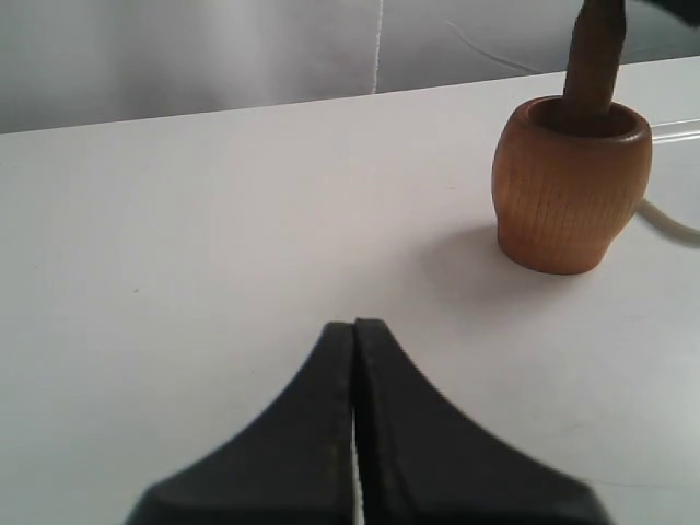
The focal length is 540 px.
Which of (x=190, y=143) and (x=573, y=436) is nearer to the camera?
(x=573, y=436)

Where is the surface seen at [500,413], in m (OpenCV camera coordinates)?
(0.083, 0.096, 0.296)

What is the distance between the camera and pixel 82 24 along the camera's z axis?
584mm

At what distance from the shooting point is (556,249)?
0.349 m

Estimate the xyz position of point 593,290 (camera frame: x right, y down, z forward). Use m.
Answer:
(0.159, 0.034, 0.352)

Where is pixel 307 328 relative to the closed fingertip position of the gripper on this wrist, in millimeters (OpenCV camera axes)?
(-29, 29, 241)

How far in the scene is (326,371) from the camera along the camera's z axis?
91 millimetres

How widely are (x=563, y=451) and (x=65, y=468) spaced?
28.6 cm

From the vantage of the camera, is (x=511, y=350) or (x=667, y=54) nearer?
(x=511, y=350)

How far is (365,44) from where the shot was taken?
2.115 feet

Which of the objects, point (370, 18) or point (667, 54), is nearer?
point (370, 18)

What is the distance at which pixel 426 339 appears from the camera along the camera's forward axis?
33.8 cm

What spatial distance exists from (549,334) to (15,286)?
404 millimetres

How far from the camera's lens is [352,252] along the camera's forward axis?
411mm

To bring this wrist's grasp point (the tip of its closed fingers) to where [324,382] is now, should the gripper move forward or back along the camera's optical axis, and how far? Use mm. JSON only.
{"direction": "back", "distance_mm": 32}

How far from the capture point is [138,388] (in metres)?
0.352

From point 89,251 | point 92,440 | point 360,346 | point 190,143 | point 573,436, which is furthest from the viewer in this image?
point 190,143

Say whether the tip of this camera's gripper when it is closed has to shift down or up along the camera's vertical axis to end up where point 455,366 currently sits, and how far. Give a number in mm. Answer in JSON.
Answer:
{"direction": "down", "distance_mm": 45}

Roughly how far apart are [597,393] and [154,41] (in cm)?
55.7

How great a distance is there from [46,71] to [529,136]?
1.825ft

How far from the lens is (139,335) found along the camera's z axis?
0.382 meters

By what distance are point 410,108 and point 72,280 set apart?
0.374 metres

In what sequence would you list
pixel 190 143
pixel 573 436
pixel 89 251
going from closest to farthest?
pixel 573 436, pixel 89 251, pixel 190 143

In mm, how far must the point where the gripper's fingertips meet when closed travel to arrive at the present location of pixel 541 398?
215

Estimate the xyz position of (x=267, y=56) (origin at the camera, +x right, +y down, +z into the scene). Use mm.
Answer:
(-95, -214, 635)

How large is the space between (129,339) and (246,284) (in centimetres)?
8.8

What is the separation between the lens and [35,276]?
441 millimetres
